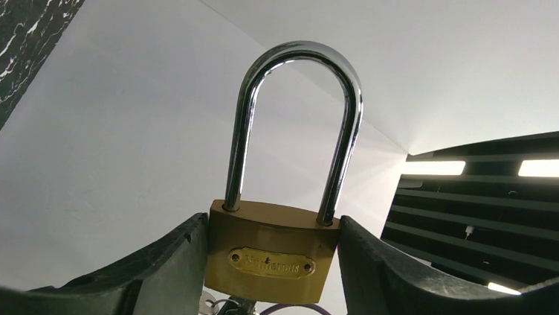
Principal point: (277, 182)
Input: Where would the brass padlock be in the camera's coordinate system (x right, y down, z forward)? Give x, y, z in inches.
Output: (-0.1, 1.0, 5.1)
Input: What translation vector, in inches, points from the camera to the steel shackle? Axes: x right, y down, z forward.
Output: (0.3, -1.8, 4.4)
